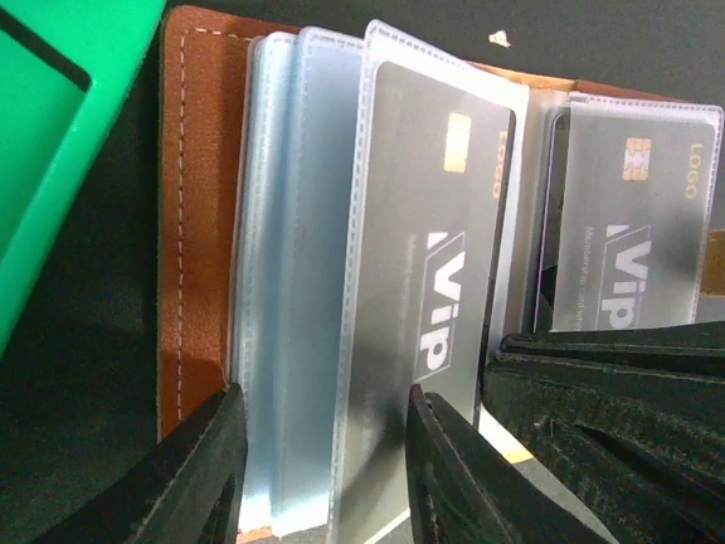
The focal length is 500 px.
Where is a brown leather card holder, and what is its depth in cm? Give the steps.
Location: (190, 229)
Endpoints: (157, 388), (233, 15)
Size in pixels = √((233 − 157)² + (388 − 15)²) = 381 px
Real size ≈ 6.9 cm
Depth = focal length × real size ÷ size in pixels = 500 × 6.9 ÷ 381 = 9.1 cm
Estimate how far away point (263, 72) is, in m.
0.08
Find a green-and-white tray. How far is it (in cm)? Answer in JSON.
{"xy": [8, 217], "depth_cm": 5.1}
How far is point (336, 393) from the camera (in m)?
0.09
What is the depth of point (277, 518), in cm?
9.2
